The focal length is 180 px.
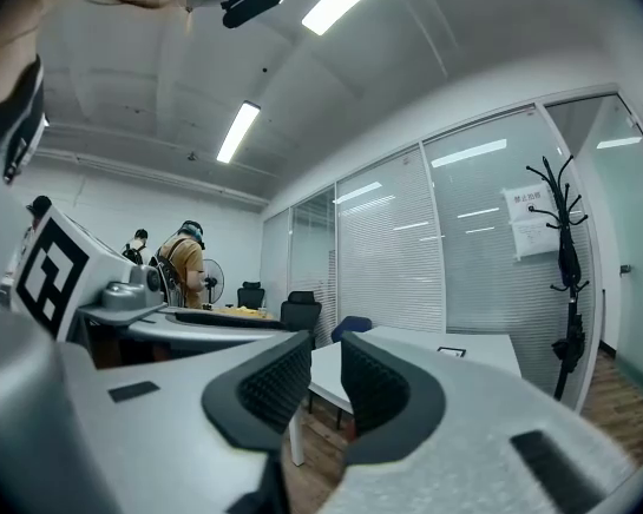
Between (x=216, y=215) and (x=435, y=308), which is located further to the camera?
(x=216, y=215)

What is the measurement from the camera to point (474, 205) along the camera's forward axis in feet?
3.31

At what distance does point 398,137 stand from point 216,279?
342.8 centimetres

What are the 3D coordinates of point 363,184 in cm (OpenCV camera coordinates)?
(47.1, -80.0, 182.5)

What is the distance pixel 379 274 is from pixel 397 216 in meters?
0.56

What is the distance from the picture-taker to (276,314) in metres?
3.01

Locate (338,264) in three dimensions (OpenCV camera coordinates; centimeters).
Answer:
(18.8, 8.8, 200.3)

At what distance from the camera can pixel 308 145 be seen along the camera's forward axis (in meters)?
2.77

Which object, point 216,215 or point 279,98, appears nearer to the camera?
point 279,98

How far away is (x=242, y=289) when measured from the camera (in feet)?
10.61

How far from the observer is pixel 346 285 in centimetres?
189.2

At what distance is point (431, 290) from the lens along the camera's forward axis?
123.2 centimetres

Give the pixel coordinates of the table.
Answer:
(490, 348)

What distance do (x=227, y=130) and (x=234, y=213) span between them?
1717 mm

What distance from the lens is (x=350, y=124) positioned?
202.0 centimetres

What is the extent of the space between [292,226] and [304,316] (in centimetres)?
150.1

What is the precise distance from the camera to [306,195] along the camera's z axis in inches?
103.87

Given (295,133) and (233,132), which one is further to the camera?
(295,133)
